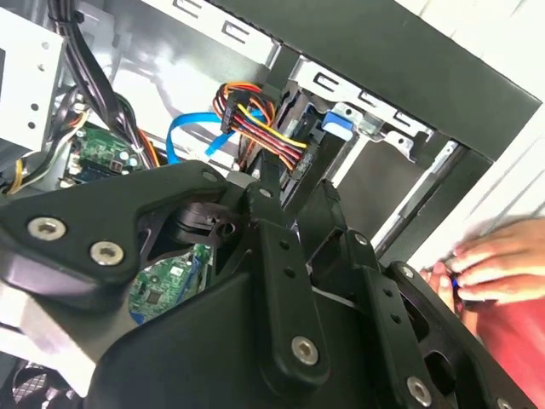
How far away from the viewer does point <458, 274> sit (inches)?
17.1 in.
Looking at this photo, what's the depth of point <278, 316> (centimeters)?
6.9 cm.
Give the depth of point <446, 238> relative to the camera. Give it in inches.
17.2 in.
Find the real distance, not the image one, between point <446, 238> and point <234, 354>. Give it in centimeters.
43.9 cm.
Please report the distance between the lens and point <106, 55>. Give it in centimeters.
24.5 cm.
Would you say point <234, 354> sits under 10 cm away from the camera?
Yes.
